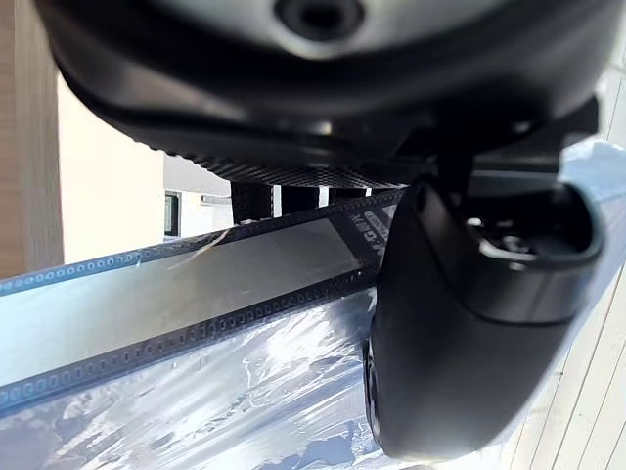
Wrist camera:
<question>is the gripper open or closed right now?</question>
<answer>can't tell from this view</answer>
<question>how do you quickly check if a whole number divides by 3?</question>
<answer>Add up its digits and see if that sum divides by 3.</answer>
<question>Out of the spot at [74, 107] and the dark dotted strip located at [358, 221], which one is the farther away?</question>
<answer>the spot at [74, 107]</answer>
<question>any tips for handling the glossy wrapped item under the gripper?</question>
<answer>Grip it gently so the thin wrapping doesn't tear or slip.</answer>
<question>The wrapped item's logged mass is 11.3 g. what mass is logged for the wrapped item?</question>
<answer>11.3 g</answer>
<question>Find the depth of the spot at [409, 270].</question>
<answer>58 mm</answer>
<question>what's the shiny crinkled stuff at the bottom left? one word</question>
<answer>plastic</answer>
<question>depth of the spot at [461, 409]</question>
<answer>61 mm</answer>
<question>From where the camera is, is the spot at [340, 208] the more distant one compared to the spot at [118, 352]? True or false?</question>
<answer>true</answer>
